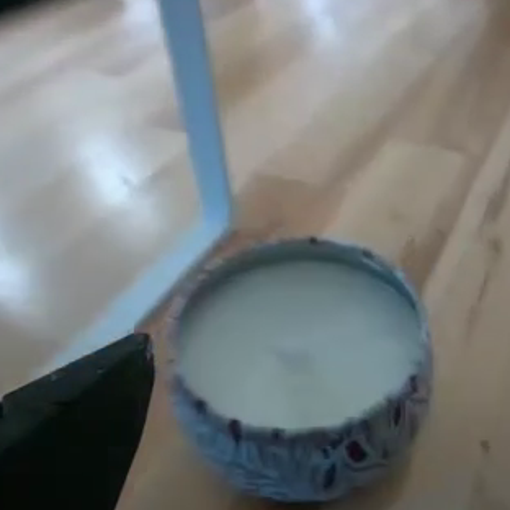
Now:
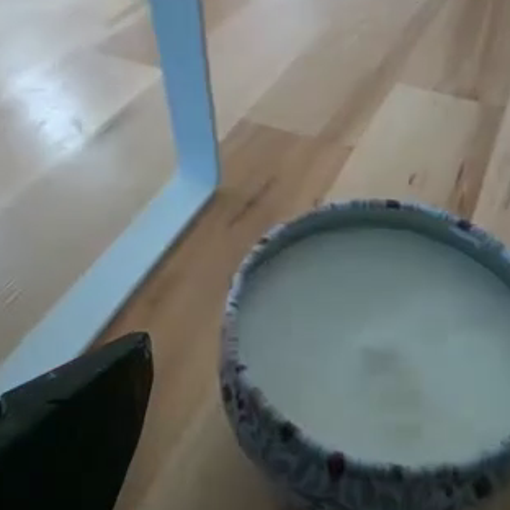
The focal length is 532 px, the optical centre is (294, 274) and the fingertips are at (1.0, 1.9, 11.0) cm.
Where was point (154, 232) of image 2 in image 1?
[177, 262]
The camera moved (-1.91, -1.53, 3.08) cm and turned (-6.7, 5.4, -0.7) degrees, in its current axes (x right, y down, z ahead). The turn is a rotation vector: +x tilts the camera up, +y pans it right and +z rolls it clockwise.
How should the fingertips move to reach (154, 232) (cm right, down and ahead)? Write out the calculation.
Same point in image 1: (177, 262)
Lens distortion: small
Corrected for the turn = (177, 262) rotated by (6.7, -5.4, 0.7) degrees = (122, 196)
Parallax in y = 196 - 232 = -36 px
Pixels from centre = 196 - 274 = -78 px
Depth = (focal length * move down - pixels from centre * move ahead) / parallax = (532 * (-1.53) - (-78) * 3.08) / (-36) = (-813.96 - (-240.24)) / (-36) = -573.72 / (-36) = 15.9 cm
Right of the camera = (x - centre x) * depth / focal length = (154 - 294) * 15.9 / 532 = -4.2 cm
Down from the camera = (y - centre y) * depth / focal length = (232 - 274) * 15.9 / 532 = -1.3 cm
From the fingertips = (right, down, depth) - fingertips = (-4.2, -1.3, 15.9) - (1.0, 1.9, 11.0) = (-5.2, -3.2, 4.9) cm
Between the fingers? no
